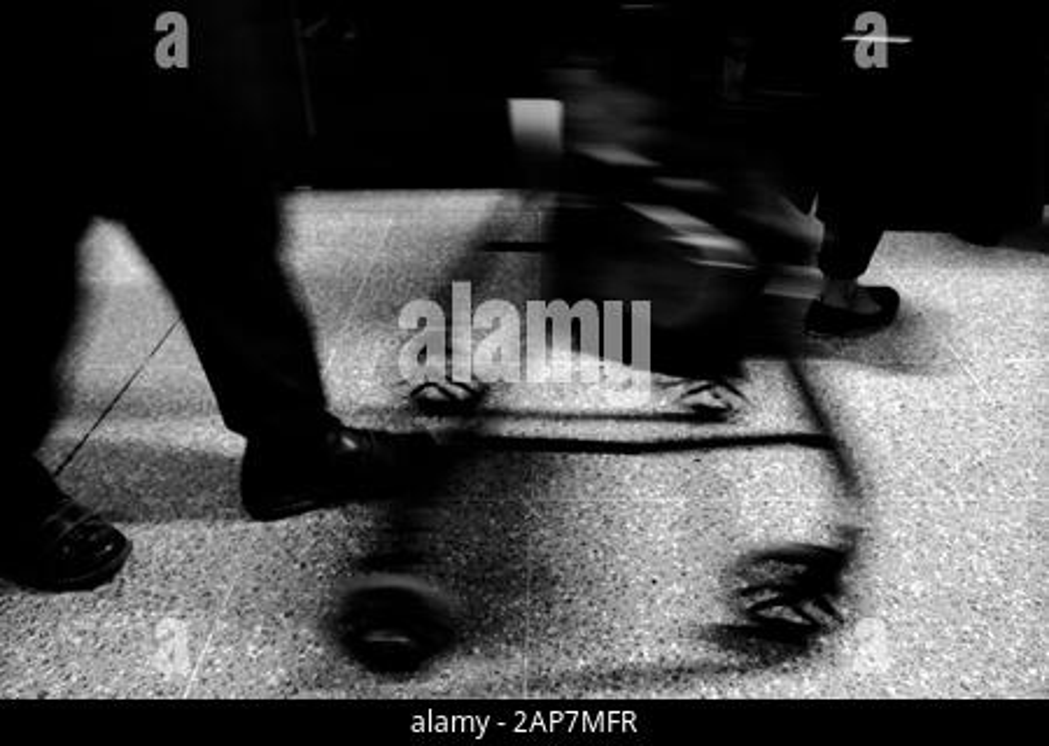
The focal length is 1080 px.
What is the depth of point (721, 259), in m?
1.260
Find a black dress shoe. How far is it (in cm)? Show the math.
Position in the image: (329, 469)
Opposite edges: (241, 486), (434, 451)
Apparent size = sqrt((434 - 241)^2 + (486 - 451)^2) = 196 px
Physical size ≈ 28.0 cm
Distance from the camera = focal length * physical size / apparent size = 1080 * 28.0 / 196 = 154.3 cm
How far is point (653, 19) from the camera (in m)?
1.130
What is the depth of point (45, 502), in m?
1.452
